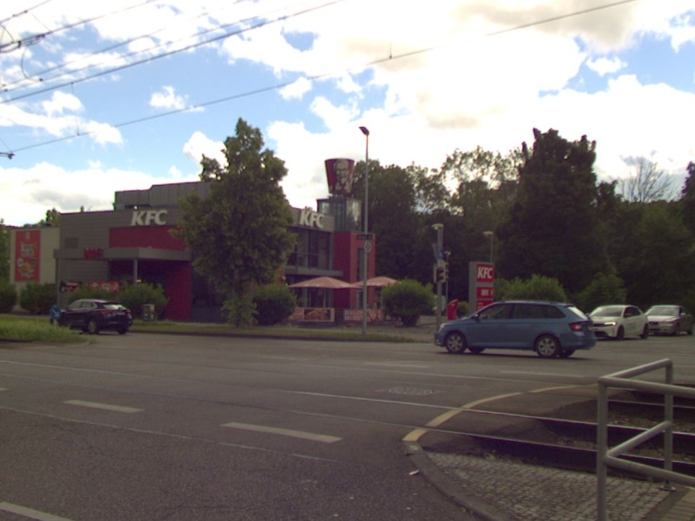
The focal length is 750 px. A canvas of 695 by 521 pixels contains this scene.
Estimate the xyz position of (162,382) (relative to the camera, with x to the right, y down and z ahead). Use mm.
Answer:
(-3036, 1945, 11969)

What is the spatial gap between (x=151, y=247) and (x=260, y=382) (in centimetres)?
4320

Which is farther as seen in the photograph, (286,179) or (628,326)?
(286,179)

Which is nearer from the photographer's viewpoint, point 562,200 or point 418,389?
point 418,389

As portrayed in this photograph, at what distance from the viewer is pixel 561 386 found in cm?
1174

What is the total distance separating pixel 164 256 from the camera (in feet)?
161

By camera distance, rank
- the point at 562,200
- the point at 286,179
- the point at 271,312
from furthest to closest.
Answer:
the point at 562,200
the point at 271,312
the point at 286,179

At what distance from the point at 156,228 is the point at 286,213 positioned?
2122 centimetres

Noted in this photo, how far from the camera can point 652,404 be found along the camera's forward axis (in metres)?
10.9

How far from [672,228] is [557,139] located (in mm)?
19006

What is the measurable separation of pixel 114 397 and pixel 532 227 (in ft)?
163

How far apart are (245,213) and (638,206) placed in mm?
50413

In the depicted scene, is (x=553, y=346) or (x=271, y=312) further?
(x=271, y=312)

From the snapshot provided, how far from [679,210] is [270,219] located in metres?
54.3

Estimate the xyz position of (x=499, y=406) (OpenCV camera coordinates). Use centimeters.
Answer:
(188, 177, 945)

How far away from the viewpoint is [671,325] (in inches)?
1380

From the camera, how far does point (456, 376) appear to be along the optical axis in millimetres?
13366

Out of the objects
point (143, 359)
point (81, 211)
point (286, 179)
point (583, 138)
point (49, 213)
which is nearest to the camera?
point (143, 359)

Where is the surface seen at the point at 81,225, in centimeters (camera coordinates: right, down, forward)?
(-2057, -262, 5641)

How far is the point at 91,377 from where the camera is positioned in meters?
12.6

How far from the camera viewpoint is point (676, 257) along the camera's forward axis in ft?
215

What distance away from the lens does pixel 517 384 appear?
39.6 feet

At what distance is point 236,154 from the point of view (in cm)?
3351
